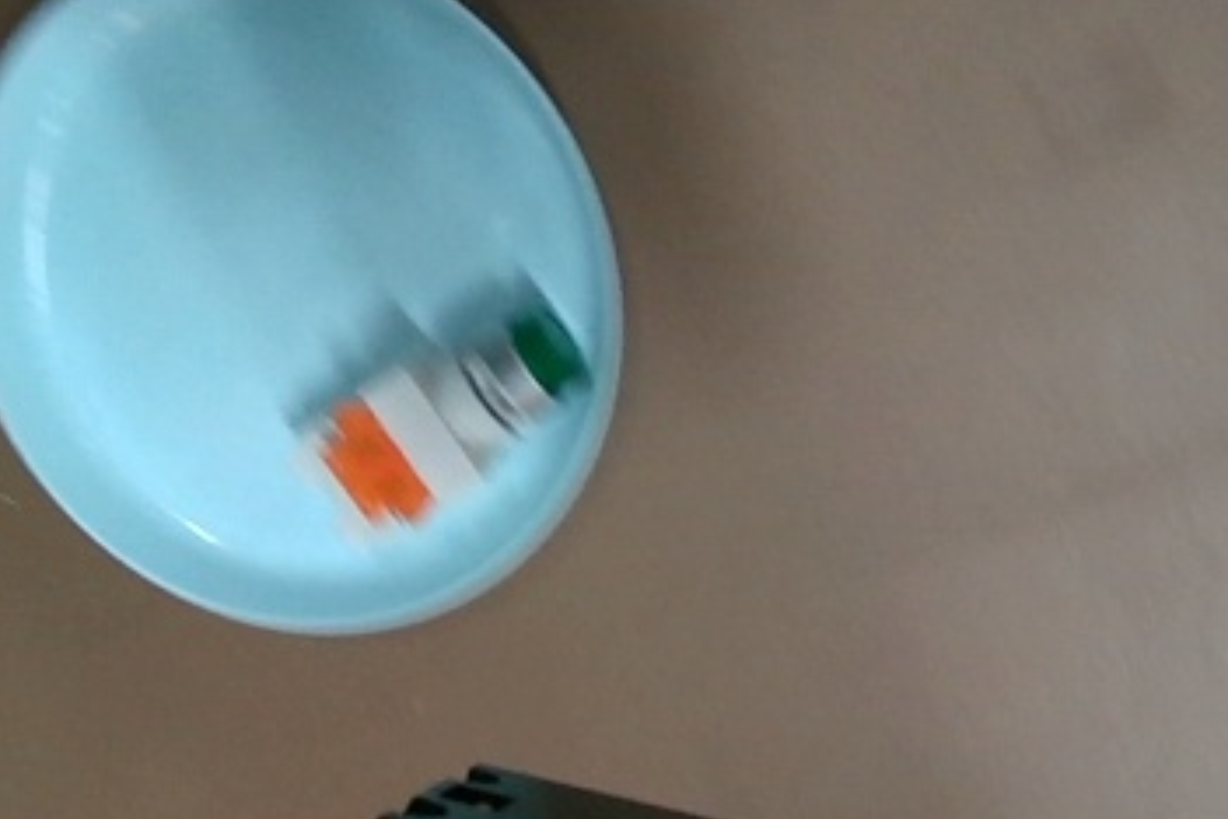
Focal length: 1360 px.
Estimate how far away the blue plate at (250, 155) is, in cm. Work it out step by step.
Actual size ≈ 19.0 cm
Edge pixels: (27, 21), (545, 538)
Size in the image = √((545 - 27)² + (538 - 21)²) = 732 px
Distance from the camera = focal length × actual size / size in the image = 1360 × 19.0 / 732 = 35.3 cm
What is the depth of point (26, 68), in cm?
35.4
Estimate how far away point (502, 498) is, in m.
0.376
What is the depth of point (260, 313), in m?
0.378
